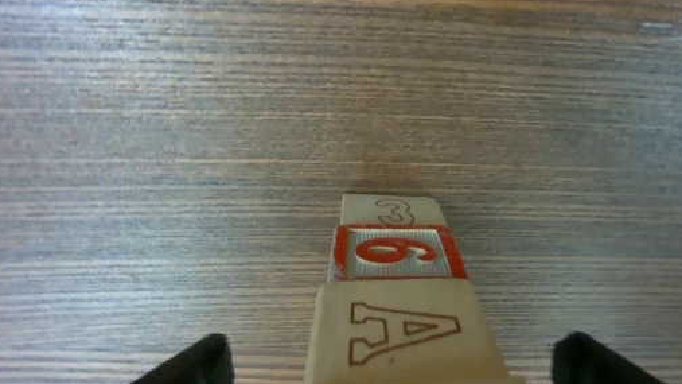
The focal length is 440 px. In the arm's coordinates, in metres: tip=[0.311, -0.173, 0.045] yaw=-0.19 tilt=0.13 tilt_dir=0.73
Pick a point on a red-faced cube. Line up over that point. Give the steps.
Red-faced cube: at (398, 251)
Going straight down, the gripper lands at: (384, 242)
Gap right in the picture ~ 0.001 m
Gap up in the picture ~ 0.021 m (as if seen from straight overhead; perspective puts the point's pixel below the landing spot)
Picture right, in the arm's axes = (cos(yaw), sin(yaw)) = (cos(-0.19), sin(-0.19)) = (0.982, -0.189)
Picture up, in the arm's axes = (-sin(yaw), cos(yaw)) = (0.189, 0.982)
Move = gap right * picture right + gap up * picture up = 0.001 * (0.982, -0.189) + 0.021 * (0.189, 0.982) = (0.005, 0.020) m
Goal = tip + move = (0.311, -0.173) + (0.005, 0.020) = (0.316, -0.153) m
Distance to move = sqrt(0.005**2 + 0.020**2) = 0.021 m
Lined up before the move (within 0.02 m)? 0.021 >= 0.02, so no
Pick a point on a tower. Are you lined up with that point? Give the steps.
Tower: at (398, 329)
Going straight down, the gripper lands at: (384, 242)
Gap right in the picture ~ -0.001 m
Gap up in the picture ~ 0.020 m (as if seen from straight overhead; perspective puts the point's pixel below the landing spot)
Picture right, in the arm's axes = (cos(yaw), sin(yaw)) = (cos(-0.19), sin(-0.19)) = (0.982, -0.189)
Picture up, in the arm's axes = (-sin(yaw), cos(yaw)) = (0.189, 0.982)
Move = gap right * picture right + gap up * picture up = -0.001 * (0.982, -0.189) + 0.020 * (0.189, 0.982) = (0.003, 0.020) m
Goal = tip + move = (0.311, -0.173) + (0.003, 0.020) = (0.314, -0.153) m
Distance to move = sqrt(0.003**2 + 0.020**2) = 0.02022 m
Lined up (within 0.02 m)? 0.02022 >= 0.02, so no
